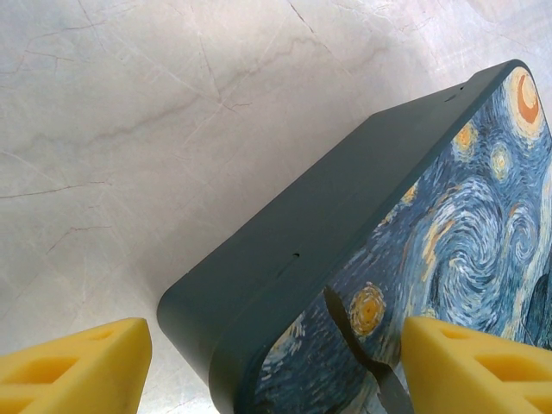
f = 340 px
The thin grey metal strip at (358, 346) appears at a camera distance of 86 mm.
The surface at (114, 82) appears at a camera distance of 124 mm.
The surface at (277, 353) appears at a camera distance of 73 mm.
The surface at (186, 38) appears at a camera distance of 139 mm.
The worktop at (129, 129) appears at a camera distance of 126 mm.
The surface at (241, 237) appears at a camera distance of 137 mm.
